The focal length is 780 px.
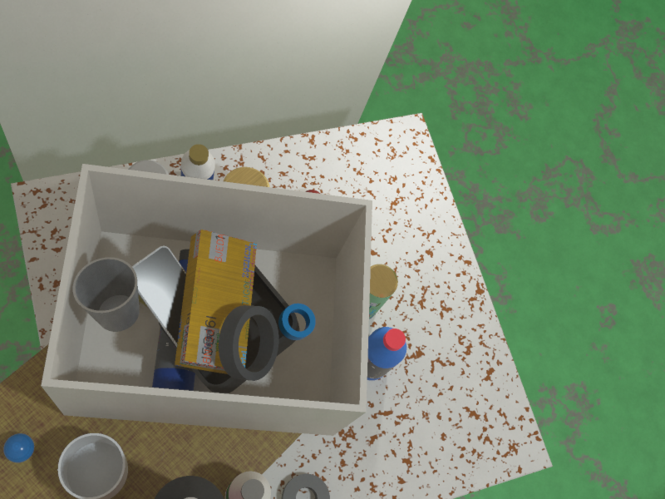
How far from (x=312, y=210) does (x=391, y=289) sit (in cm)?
16.7

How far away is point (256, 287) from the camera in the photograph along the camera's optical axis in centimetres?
116.1

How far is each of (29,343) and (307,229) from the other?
3.925 feet

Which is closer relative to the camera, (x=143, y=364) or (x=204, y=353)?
(x=204, y=353)

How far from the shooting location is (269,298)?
1.154 metres

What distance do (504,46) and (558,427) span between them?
1.319 m

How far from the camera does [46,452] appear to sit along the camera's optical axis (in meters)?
1.111

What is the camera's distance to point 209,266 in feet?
3.474

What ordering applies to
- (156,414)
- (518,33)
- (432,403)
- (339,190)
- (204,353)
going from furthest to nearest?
(518,33) → (339,190) → (432,403) → (156,414) → (204,353)

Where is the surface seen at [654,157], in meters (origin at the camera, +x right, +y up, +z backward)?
(1.113, 0.317, -2.686)

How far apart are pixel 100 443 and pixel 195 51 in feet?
2.227

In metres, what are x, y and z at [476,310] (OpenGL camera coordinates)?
(0.245, -0.104, -1.319)

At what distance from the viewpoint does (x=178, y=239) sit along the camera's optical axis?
4.115ft

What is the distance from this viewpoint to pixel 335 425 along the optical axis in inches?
43.47

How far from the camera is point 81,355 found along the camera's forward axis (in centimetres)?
116.5

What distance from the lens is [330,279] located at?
4.215 ft

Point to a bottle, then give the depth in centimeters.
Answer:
(385, 351), 112.7 centimeters

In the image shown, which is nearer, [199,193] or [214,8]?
[199,193]
